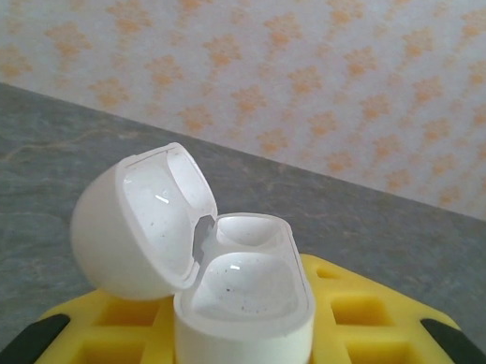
After rotating the picture a whole turn, is the cream wallpaper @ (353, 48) on the right or left of the lid?
[A] right
[B] left
Answer:
[A]
If the lid were pushed toward the left edge of the photo, would it get horizontally farther from the cream wallpaper?
[A] yes
[B] no
Answer:
[A]
If a depth image from this camera shows near things brighter, would the cream wallpaper appear darker than the lid?
[A] no
[B] yes
Answer:
[B]
